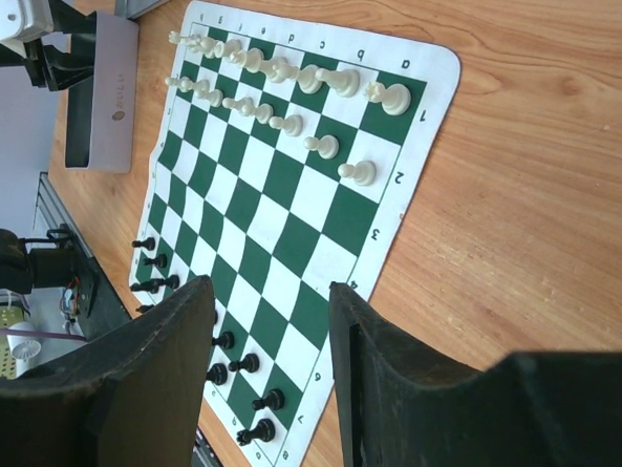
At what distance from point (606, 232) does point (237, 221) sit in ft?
0.874

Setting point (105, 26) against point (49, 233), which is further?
point (49, 233)

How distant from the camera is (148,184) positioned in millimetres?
513

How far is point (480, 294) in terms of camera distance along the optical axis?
23.3 centimetres

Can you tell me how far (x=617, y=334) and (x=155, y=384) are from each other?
0.624ft

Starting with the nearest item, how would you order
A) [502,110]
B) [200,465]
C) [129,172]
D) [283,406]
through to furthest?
[502,110] → [283,406] → [200,465] → [129,172]

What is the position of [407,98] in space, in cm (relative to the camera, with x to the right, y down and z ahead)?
(5.5, -7.7, 26.1)

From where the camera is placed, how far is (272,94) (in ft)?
1.160

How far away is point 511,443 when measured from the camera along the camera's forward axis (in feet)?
0.114

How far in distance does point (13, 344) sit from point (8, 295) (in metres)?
0.183

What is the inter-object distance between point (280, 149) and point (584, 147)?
0.205 metres

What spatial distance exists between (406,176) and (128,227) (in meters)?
0.414

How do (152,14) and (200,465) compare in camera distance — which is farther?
(152,14)

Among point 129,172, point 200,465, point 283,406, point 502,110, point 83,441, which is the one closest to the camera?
point 83,441

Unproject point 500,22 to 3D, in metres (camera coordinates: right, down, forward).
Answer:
(0.094, -0.105, 0.227)

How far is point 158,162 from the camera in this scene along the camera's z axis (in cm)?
48.8

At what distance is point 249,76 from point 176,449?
0.332m

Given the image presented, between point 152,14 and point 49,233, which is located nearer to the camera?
point 152,14

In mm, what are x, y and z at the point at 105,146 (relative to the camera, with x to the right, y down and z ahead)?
(-250, -106, 533)

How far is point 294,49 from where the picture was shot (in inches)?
13.19

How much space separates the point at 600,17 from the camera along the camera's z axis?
0.647ft

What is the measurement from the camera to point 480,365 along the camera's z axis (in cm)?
23.2

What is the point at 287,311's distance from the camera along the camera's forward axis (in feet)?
1.102
